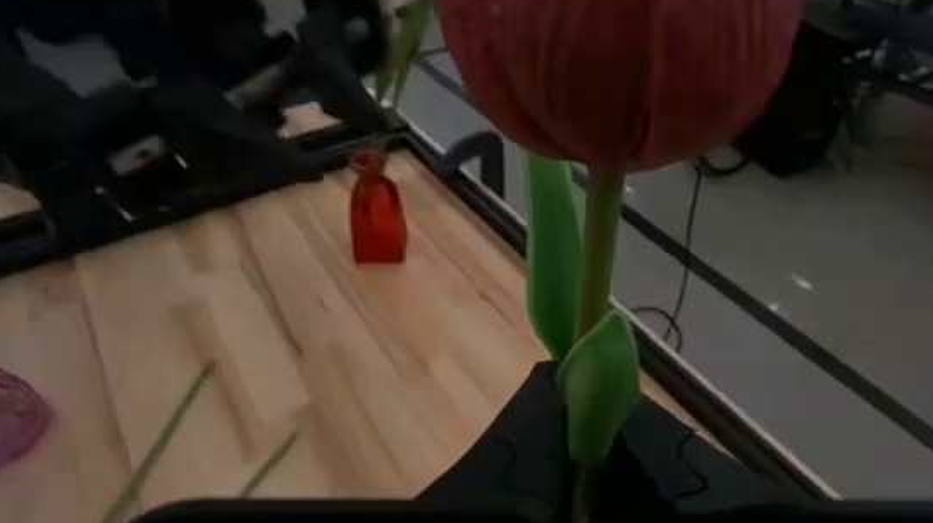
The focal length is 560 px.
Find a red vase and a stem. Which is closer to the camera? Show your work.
Red vase: pixel (381, 234), depth ≈ 56.7 cm
Stem: pixel (606, 181), depth ≈ 7.9 cm
Depths: 7.9 < 56.7
Closer: stem
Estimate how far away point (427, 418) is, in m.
0.459
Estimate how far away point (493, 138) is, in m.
0.702
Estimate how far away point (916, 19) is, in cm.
213.6
